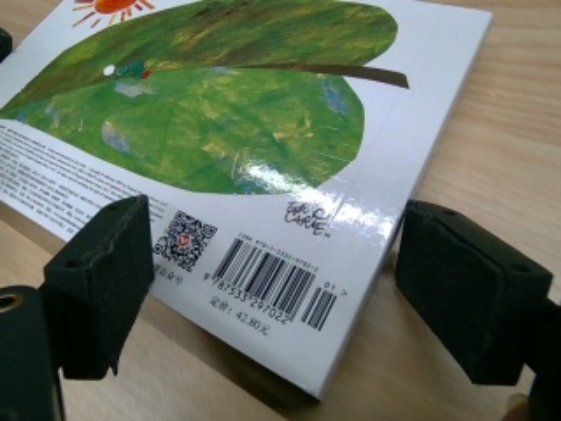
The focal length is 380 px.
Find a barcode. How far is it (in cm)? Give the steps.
Position in the image: (272, 281)
Edge pixels: (226, 255), (304, 298)
Span in pixels = √((304 − 226)² + (298 − 255)²) = 89 px
True span ≈ 2.1 cm
Distance from the camera = focal length × true span / span in pixels = 380 × 2.1 / 89 = 9.0 cm
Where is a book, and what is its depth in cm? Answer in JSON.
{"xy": [255, 109], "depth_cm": 11.5}
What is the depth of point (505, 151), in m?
0.117
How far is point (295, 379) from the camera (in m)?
0.081
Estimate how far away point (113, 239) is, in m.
0.073
